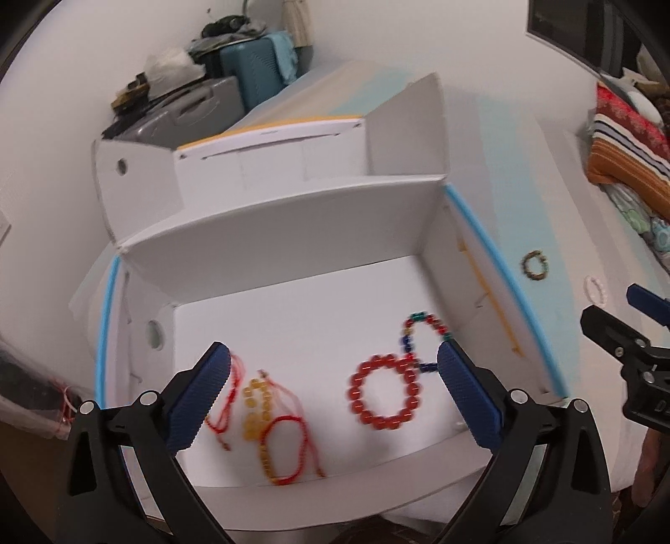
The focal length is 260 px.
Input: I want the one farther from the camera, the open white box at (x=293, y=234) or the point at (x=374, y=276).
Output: the point at (x=374, y=276)
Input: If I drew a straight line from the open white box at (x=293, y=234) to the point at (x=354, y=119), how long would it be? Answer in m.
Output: about 0.296 m
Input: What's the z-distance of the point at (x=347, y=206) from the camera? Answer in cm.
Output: about 23.2 cm
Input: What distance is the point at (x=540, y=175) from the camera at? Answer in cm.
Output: about 49.1 cm
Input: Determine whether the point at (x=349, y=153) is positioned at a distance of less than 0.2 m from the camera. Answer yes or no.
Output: no
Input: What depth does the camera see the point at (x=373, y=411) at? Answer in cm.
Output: about 22.1 cm
